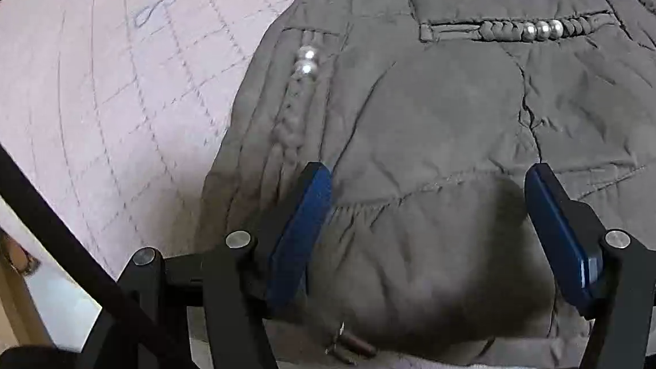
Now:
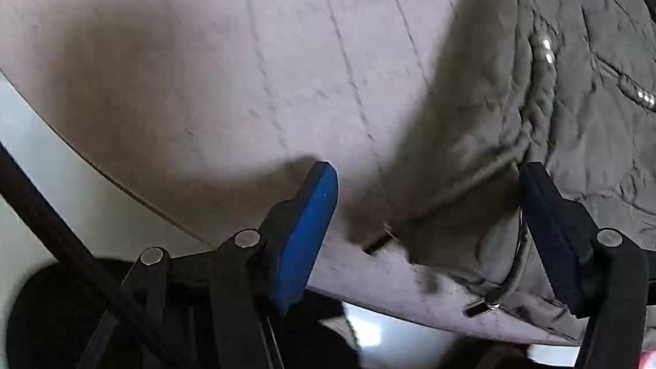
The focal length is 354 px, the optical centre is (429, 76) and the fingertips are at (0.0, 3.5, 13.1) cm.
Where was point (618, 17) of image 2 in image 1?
out of view
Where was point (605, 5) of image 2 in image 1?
out of view
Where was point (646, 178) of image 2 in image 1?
[571, 127]
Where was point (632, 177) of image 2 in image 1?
[536, 138]
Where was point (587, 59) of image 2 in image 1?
[404, 36]
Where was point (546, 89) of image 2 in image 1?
[290, 104]
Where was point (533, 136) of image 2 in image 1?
[285, 156]
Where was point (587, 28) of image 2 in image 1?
[413, 2]
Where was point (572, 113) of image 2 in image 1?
[347, 111]
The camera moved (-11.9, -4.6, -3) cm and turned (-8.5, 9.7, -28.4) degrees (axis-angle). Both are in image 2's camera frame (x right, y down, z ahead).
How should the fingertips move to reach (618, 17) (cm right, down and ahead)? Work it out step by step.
In image 1: out of view, so can't triangulate
Estimated depth ≈ 25.9 cm
Right of the camera ≈ 15.5 cm
Down from the camera ≈ -4.8 cm
From the fingertips = (right, down, depth) - fingertips = (15.5, -4.8, 25.9) - (0.0, 3.5, 13.1) = (15.5, -8.3, 12.8) cm
Would closing now pinch that exact spot? no
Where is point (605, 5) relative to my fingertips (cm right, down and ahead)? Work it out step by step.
In image 1: out of view, so can't triangulate
Estimated depth ≈ 25.2 cm
Right of the camera ≈ 13.9 cm
Down from the camera ≈ -5.6 cm
From the fingertips = (right, down, depth) - fingertips = (13.9, -5.6, 25.2) - (0.0, 3.5, 13.1) = (13.9, -9.1, 12.1) cm
Would closing now pinch that exact spot? no
